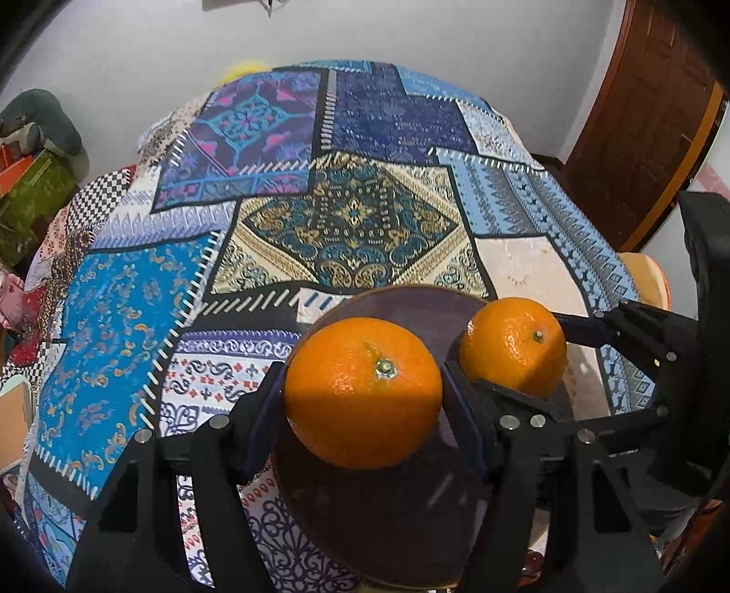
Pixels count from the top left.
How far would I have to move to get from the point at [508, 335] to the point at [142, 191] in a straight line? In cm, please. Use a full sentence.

distance from the point at [508, 335] to the point at [142, 191] is roughly 40.1 cm

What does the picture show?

A black gripper is around an orange fruit above a dark round plate, with another orange fruit nearby, on a colourful patchwork quilt.

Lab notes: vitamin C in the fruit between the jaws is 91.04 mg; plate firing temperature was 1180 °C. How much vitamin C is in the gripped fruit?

The gripped fruit has 91.04 mg of vitamin C.

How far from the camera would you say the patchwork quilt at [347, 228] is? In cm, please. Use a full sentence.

The patchwork quilt at [347, 228] lies at roughly 23.6 cm from the camera.

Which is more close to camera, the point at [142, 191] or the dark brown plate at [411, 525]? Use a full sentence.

Weighing the point at [142, 191] against the dark brown plate at [411, 525] for camera distance, the nearer is the dark brown plate at [411, 525].

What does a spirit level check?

Whether a surface is level or plumb.

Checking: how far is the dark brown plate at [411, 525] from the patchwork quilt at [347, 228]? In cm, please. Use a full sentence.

From the dark brown plate at [411, 525] to the patchwork quilt at [347, 228] it is 22.2 cm.

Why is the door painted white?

It isn't white; the door is brown.

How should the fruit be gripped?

Gently around its sides, without squeezing hard.

